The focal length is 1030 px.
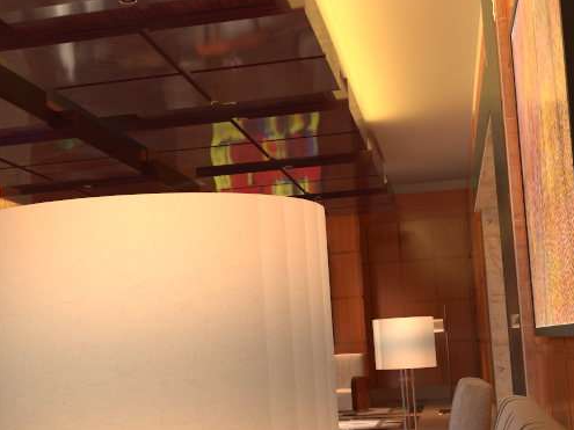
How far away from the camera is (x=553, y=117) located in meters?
3.45

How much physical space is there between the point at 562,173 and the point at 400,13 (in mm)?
6718

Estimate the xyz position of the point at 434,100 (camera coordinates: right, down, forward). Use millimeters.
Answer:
(1868, -1460, 13425)

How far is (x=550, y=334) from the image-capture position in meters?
4.05

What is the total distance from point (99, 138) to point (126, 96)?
7.26 ft

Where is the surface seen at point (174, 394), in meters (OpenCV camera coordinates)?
(-0.08, 0.14, 0.76)

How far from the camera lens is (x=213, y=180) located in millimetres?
12921

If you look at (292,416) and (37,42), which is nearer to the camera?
(292,416)

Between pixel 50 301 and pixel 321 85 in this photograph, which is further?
pixel 321 85

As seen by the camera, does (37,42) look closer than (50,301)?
No

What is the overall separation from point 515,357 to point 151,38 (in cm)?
322

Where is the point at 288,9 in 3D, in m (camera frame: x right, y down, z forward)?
(0.00, -1.32, 6.71)

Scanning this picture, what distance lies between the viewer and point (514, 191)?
19.9 feet

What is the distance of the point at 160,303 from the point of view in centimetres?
77

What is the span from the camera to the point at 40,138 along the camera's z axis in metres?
9.97

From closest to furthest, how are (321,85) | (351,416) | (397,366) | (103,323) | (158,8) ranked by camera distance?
1. (103,323)
2. (397,366)
3. (158,8)
4. (321,85)
5. (351,416)

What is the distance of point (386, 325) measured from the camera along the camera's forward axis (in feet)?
18.8

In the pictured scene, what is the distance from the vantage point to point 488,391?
4207 millimetres

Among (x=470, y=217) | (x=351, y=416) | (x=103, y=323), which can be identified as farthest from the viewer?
(x=470, y=217)

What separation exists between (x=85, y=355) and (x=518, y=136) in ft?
14.3

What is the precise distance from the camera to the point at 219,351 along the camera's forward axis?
78 cm

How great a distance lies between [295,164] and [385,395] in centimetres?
875

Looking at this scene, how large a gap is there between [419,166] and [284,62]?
1084 cm
